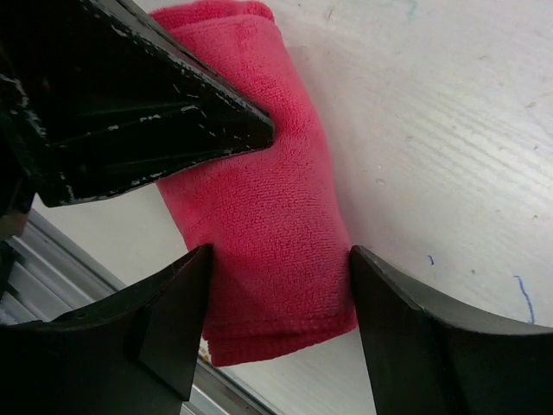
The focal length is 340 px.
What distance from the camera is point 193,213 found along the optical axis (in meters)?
0.146

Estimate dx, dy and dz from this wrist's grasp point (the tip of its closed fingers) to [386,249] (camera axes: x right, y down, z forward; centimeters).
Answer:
(5.5, 0.1, 2.7)

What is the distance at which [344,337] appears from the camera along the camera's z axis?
188mm

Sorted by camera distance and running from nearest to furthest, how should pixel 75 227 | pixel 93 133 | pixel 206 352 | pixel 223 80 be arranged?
1. pixel 93 133
2. pixel 223 80
3. pixel 206 352
4. pixel 75 227

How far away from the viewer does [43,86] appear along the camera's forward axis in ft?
0.310

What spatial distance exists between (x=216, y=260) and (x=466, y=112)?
0.436ft

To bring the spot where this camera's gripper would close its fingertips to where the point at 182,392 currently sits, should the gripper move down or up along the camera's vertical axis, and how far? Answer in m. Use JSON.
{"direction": "down", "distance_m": 0.040}

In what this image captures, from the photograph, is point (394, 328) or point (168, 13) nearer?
point (394, 328)

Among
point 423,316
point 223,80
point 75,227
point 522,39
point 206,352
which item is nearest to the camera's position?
point 423,316

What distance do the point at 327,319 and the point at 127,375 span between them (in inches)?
3.16

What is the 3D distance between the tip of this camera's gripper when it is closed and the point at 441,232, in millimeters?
82

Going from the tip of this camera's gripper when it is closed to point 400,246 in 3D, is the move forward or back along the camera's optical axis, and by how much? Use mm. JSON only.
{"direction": "forward", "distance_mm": 24}

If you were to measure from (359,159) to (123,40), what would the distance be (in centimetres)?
11.9

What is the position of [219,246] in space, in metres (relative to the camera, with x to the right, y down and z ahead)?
(-0.027, 0.014, 0.141)

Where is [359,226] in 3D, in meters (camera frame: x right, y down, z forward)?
(0.040, 0.007, 0.179)

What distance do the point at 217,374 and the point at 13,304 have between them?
0.619 feet

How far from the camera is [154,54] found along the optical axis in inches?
4.00

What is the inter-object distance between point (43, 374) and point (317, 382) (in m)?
0.172

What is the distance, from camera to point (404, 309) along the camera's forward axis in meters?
0.085

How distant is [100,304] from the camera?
0.274 ft

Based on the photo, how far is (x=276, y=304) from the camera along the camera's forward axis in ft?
0.438

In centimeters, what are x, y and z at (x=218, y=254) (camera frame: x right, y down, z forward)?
(-2.7, 1.7, 14.1)

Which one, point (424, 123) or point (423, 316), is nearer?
point (423, 316)

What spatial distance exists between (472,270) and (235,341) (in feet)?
0.383

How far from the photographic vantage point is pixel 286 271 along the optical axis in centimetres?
13.4

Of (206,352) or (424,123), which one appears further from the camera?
(206,352)

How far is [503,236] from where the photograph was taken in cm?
15.8
